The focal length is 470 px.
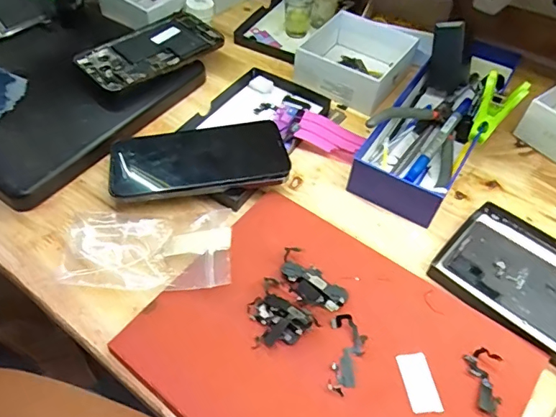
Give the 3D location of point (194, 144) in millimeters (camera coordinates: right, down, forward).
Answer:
(-78, -60, 430)

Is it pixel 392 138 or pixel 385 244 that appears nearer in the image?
pixel 385 244

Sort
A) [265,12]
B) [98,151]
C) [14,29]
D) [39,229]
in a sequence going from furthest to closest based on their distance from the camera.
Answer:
[265,12] > [14,29] > [98,151] > [39,229]

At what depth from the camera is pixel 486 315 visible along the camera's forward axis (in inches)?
14.55

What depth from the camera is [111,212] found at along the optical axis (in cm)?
40.0

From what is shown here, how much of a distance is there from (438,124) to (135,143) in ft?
0.978

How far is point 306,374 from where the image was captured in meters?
0.325

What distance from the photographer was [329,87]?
52.6cm

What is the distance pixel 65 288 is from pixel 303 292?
18.5cm

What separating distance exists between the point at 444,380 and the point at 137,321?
0.222 m

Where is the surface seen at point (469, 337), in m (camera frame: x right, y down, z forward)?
(0.139, 0.094, 0.353)

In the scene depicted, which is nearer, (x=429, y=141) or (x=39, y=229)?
(x=39, y=229)

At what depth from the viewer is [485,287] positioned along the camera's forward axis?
0.382 m

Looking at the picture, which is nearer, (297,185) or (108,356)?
(108,356)

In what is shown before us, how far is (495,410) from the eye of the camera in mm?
317

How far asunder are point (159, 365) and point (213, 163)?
178mm

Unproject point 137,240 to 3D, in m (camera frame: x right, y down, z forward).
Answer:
(-0.118, 0.027, 0.385)

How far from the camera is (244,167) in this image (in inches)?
16.27

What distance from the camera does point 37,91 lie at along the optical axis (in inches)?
18.45

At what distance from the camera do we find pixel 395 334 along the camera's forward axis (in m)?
0.347

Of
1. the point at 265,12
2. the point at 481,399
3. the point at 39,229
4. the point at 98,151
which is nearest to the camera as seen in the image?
the point at 481,399

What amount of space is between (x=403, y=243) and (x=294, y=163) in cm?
12.7

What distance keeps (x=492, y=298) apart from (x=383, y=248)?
8.9cm
